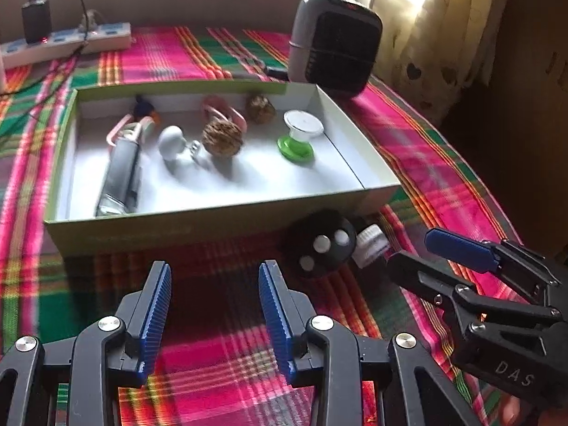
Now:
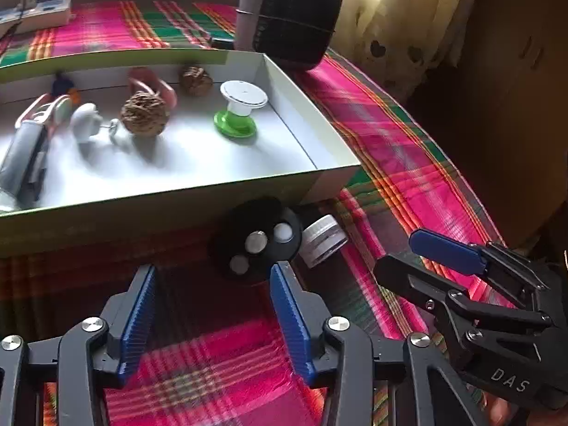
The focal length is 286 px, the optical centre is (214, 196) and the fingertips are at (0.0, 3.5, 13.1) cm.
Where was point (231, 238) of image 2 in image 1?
[298, 242]
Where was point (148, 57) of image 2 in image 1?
[218, 86]
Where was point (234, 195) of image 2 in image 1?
[300, 208]
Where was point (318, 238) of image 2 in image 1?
[367, 243]
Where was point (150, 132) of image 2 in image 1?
[229, 154]
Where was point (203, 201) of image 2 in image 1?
[274, 212]
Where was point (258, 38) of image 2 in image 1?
[309, 69]
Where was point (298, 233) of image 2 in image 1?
[353, 238]
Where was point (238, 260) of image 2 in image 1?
[306, 259]
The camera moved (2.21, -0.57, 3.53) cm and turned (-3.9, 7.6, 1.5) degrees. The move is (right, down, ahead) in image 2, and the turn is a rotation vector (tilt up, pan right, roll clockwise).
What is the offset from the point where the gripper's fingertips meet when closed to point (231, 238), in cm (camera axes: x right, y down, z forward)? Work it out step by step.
Same point in image 1: (298, 242)
Lens distortion: too large to triangulate
Estimated depth: about 13.8 cm
Right of the camera = (x - centre x) * depth / focal length = (231 - 214) * 13.8 / 286 = 0.8 cm
Down from the camera = (y - centre y) * depth / focal length = (238 - 196) * 13.8 / 286 = 2.0 cm
From the fingertips = (right, down, depth) - fingertips = (0.8, 2.0, 13.8) - (0.0, 3.5, 13.1) = (0.8, -1.5, 0.7) cm
Between the fingers? maybe
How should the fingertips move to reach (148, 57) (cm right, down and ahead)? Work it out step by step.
Same point in image 1: (218, 86)
Lens distortion: too large to triangulate
Estimated depth: about 20.7 cm
Right of the camera: about -5.3 cm
Down from the camera: about -11.2 cm
From the fingertips = (right, down, depth) - fingertips = (-5.3, -11.2, 20.7) - (0.0, 3.5, 13.1) = (-5.3, -14.7, 7.6) cm
Between the fingers? no
